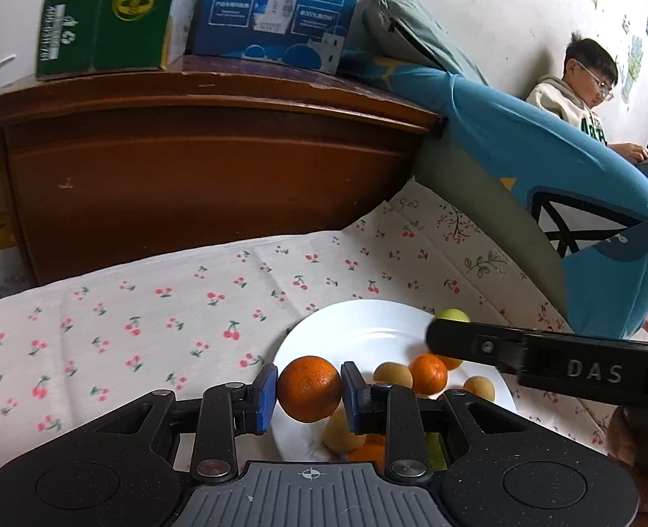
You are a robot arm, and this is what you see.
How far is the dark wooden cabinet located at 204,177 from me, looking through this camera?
296 millimeters
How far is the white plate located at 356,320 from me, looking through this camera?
274 millimeters
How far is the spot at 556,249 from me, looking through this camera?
245 millimeters
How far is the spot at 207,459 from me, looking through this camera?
59 millimeters
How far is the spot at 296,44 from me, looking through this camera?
427 millimeters
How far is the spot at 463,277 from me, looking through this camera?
323 millimeters
